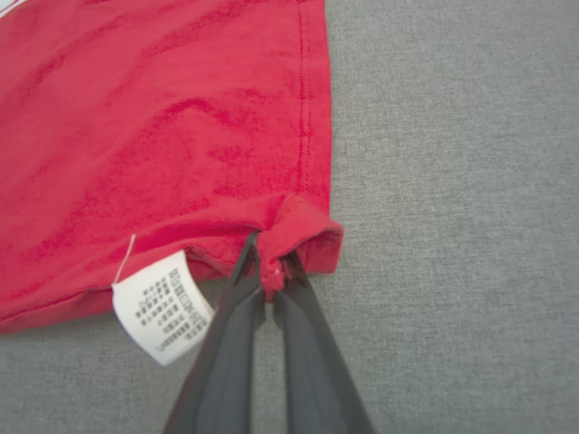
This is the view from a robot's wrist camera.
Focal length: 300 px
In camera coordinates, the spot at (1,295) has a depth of 6 inches.
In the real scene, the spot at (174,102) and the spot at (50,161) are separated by 3 inches, point to point.
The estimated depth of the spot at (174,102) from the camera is 7 inches.
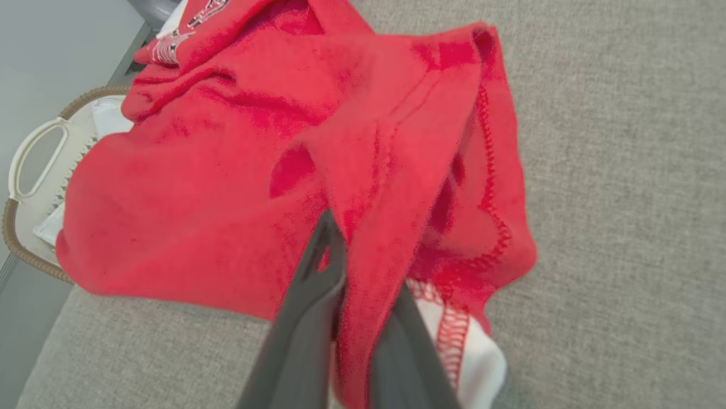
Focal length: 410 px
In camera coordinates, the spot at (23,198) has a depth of 16 inches.
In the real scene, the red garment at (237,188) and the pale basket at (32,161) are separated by 16 inches, point to point.
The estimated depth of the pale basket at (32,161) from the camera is 17 inches.
